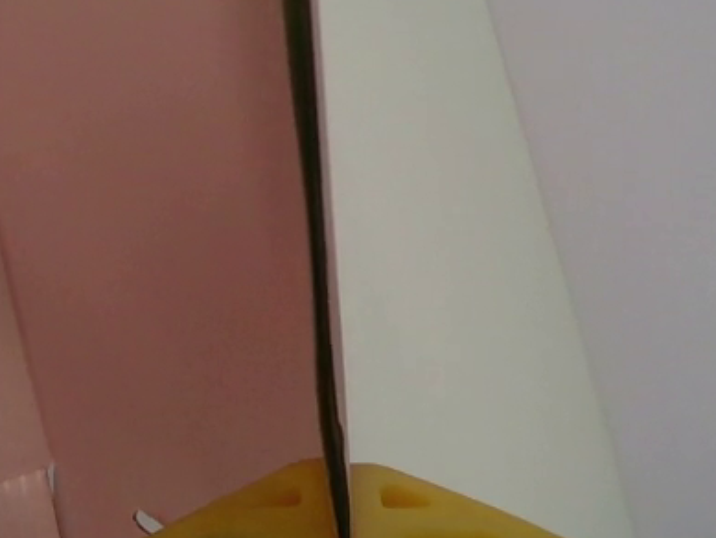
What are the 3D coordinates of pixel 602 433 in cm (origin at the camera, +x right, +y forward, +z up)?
(19.5, 59.0, -13.1)

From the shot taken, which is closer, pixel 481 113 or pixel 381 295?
pixel 381 295

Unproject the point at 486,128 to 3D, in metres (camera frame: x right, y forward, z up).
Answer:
(0.082, 0.460, 0.091)

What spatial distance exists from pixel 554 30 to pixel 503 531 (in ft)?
1.445

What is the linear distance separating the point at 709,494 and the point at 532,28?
364 millimetres

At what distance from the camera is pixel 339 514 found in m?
0.076

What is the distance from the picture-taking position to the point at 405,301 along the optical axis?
1.201ft

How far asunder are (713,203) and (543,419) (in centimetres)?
17.8

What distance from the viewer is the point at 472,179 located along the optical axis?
0.437 metres

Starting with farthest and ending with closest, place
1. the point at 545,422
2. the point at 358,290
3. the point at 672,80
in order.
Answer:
the point at 545,422 → the point at 672,80 → the point at 358,290

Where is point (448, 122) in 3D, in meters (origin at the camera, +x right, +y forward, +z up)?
(0.052, 0.418, 0.086)

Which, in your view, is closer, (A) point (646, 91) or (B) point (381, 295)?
(B) point (381, 295)

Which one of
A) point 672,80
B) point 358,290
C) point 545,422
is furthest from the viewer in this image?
point 545,422

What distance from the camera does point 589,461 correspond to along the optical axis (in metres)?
0.564

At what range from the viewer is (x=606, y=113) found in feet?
1.530

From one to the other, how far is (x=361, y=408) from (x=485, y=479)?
13.1 cm

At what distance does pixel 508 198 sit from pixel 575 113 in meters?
0.072

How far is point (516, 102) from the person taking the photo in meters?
0.497

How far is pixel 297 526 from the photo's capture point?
7.5 cm

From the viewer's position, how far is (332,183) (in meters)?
0.322

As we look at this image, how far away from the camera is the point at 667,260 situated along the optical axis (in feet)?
1.601

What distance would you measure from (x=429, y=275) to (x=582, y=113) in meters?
0.176

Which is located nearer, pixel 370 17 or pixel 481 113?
pixel 370 17
